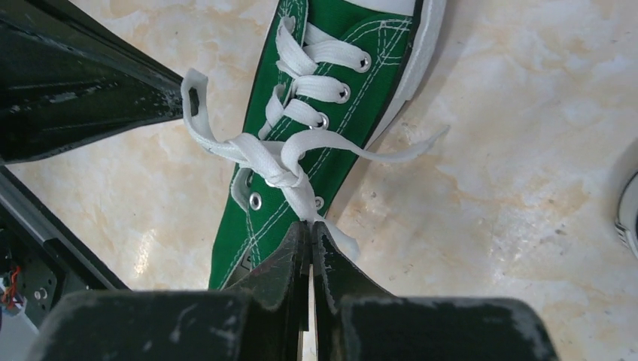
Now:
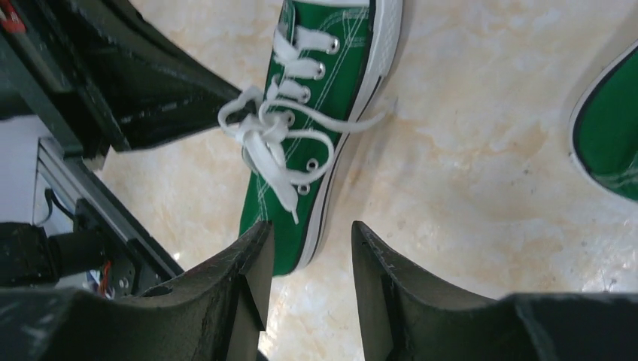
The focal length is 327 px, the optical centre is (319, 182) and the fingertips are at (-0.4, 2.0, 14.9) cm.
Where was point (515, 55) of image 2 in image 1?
[568, 101]
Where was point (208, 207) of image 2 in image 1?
[160, 217]
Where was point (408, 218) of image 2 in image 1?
[417, 262]
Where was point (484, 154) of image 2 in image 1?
[514, 206]
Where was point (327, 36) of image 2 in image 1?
[357, 49]
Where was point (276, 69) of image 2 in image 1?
[277, 77]
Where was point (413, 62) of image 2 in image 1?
[443, 88]
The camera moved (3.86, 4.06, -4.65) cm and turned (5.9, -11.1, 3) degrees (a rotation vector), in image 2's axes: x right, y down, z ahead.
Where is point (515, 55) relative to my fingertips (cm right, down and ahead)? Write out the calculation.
In image 1: (568, 101)
Lens distortion: small
Without the rotation = (568, 101) rotated by (-5.9, 11.1, -3) degrees = (674, 107)
Shift in x = 674 − 515 = 159 px
Pixels from centre = 674 − 319 = 355 px
Depth = (focal length × move right − pixels from centre × move ahead) / shift = (327 × 3.86 − 355 × (-4.65)) / 159 = (1262.22 − (-1650.75)) / 159 = 2912.97 / 159 = 18.3 cm
Right of the camera ≈ 11.2 cm
Down from the camera ≈ -7.2 cm
Offset = (right, down, depth) − fingertips = (11.2, -7.2, 18.3) − (-0.4, 2.0, 14.9) = (11.6, -9.2, 3.4) cm
Is that point where the fingertips would close? no
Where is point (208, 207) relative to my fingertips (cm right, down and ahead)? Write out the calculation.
In image 1: (160, 217)
Lens distortion: small
Without the rotation = (160, 217) rotated by (-5.9, 11.1, -3) degrees = (233, 254)
Shift in y = 254 − 207 = 47 px
Pixels from centre = 254 − 182 = 72 px
Depth = (focal length × move down − pixels from centre × move ahead) / shift = (327 × 4.06 − 72 × (-4.65)) / 47 = (1327.62 − (-334.8)) / 47 = 1662.42 / 47 = 35.4 cm
Right of the camera = (x − centre x) × depth / focal length = (208 − 319) × 35.4 / 327 = -12.0 cm
Down from the camera = (y − centre y) × depth / focal length = (207 − 182) × 35.4 / 327 = 2.7 cm
Offset = (right, down, depth) − fingertips = (-12.0, 2.7, 35.4) − (-0.4, 2.0, 14.9) = (-11.6, 0.7, 20.5) cm
Is that point where the fingertips would close? no
